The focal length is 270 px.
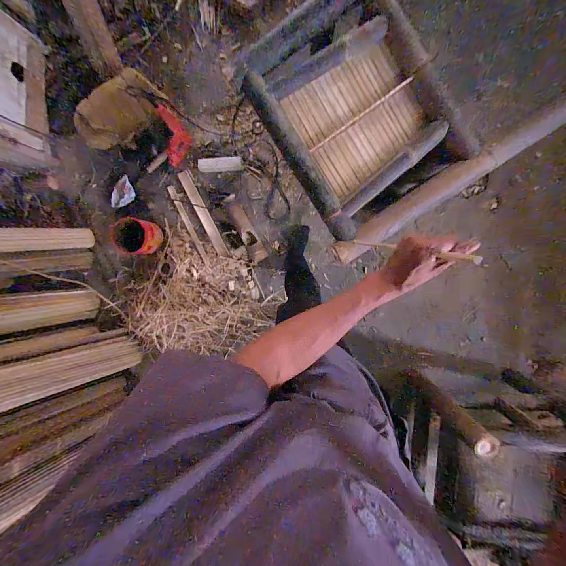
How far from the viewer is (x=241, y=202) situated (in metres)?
1.178

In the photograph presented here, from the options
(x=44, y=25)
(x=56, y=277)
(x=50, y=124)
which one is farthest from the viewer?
(x=56, y=277)

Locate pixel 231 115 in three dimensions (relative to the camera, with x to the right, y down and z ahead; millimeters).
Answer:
(-213, -699, 1117)

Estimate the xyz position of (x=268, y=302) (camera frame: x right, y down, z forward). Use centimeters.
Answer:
(-6.5, 8.8, 124.4)

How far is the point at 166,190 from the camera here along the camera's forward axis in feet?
3.785

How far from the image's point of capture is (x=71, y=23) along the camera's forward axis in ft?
3.077

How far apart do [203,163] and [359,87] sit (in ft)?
2.241

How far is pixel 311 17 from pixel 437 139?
43.0 cm

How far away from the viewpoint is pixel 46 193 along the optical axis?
105.0 centimetres

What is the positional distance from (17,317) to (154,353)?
26.81 inches

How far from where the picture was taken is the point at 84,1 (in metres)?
0.912

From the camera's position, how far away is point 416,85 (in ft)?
2.258

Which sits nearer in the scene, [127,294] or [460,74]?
[460,74]

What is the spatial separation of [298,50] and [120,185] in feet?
2.846

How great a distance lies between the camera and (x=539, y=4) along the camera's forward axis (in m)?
0.572

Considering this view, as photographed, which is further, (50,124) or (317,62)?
(50,124)

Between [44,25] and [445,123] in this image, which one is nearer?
[445,123]

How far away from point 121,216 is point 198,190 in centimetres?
34.7

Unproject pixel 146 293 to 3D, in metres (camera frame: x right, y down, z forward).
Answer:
(-0.591, 0.045, 1.171)

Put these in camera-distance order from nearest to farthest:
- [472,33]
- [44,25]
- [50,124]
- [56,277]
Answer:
[472,33]
[44,25]
[50,124]
[56,277]

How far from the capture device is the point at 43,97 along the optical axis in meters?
0.997

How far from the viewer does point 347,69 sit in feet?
2.300

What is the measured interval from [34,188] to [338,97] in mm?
1129
